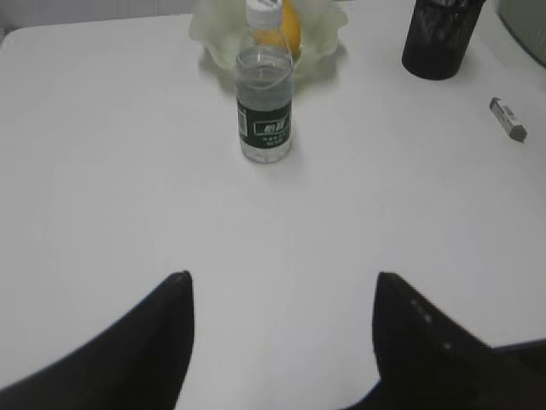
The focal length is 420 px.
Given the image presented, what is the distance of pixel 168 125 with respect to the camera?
51.2 cm

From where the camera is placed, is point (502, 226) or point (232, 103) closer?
point (502, 226)

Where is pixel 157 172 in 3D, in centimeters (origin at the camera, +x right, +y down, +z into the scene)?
(-12.8, -2.0, 46.5)

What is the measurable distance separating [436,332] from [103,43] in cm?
65.4

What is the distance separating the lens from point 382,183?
45.4 centimetres

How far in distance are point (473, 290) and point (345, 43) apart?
1.301 ft

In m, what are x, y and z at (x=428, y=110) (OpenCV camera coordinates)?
(0.194, -0.099, 0.526)

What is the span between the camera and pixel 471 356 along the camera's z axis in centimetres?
7.6

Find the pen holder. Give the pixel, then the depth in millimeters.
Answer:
(437,38), 522 millimeters

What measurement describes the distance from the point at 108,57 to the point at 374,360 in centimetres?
52.2

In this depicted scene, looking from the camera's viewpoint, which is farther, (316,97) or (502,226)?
(316,97)

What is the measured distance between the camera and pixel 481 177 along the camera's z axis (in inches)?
18.03

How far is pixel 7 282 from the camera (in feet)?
1.255

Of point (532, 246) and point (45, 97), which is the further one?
point (45, 97)

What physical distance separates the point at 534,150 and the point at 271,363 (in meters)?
0.379

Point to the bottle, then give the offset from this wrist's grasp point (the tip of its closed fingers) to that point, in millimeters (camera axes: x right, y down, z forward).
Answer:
[264, 102], offset (-10, -117, 288)

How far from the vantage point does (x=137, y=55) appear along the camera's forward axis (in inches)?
23.75

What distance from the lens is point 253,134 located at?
1.448ft

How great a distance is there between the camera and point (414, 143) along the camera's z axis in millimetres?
490
